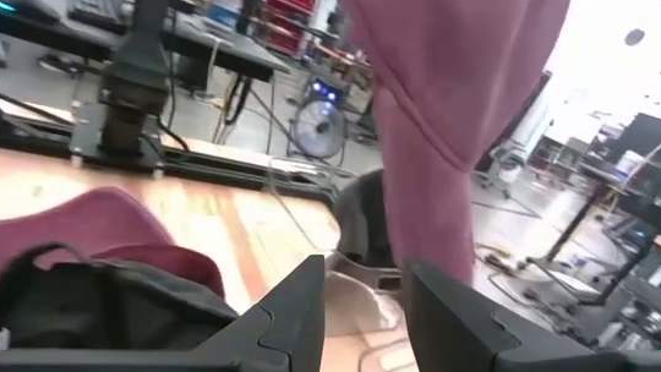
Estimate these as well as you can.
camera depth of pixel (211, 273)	349 mm.
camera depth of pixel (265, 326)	66 mm.
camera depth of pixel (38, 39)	893 mm.
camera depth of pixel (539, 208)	4641 mm.
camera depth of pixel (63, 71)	3210 mm.
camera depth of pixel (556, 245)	3468 mm.
